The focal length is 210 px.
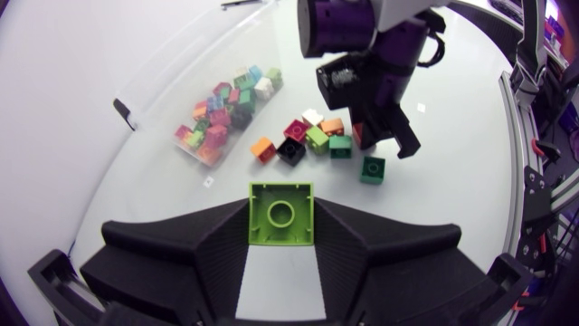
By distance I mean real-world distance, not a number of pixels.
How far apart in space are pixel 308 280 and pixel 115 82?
0.635 meters

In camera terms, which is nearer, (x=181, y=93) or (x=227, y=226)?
(x=227, y=226)

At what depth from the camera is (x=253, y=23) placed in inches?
9.73

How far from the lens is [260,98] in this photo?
36.6 cm

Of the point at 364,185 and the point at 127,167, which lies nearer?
the point at 364,185

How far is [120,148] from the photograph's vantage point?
0.488m

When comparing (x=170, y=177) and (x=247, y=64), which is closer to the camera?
(x=247, y=64)

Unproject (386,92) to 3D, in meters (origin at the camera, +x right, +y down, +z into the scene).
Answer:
(0.107, -0.056, 0.184)

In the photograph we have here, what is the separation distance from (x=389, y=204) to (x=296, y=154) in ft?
0.489

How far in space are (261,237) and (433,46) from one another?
0.578 metres

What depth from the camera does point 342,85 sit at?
17.8cm

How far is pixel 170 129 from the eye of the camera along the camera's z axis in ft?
0.753

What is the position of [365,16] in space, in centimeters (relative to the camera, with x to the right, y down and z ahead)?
(6.5, -10.2, 12.6)

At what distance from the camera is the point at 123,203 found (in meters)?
0.365

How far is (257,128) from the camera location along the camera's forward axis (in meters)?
0.368

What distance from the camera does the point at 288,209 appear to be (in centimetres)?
9.8

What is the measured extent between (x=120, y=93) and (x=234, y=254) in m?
0.355

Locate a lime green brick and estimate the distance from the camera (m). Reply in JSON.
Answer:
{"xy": [281, 215], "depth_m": 0.097}
